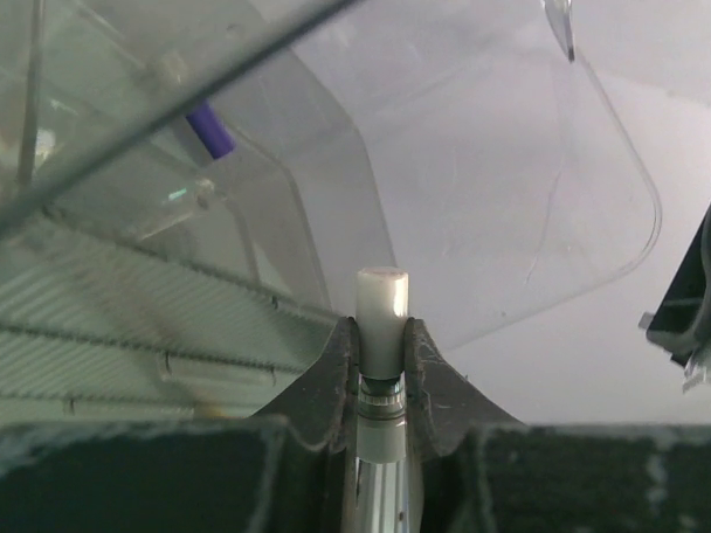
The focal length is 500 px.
the white-capped marker @ [381, 299] camera range	13 centimetres
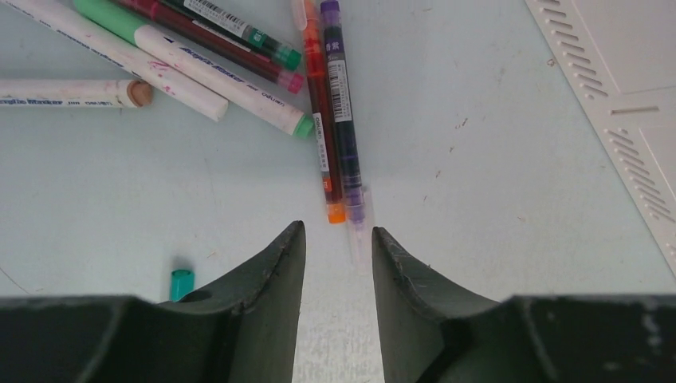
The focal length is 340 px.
the orange pen @ [321, 119] camera range	17 centimetres
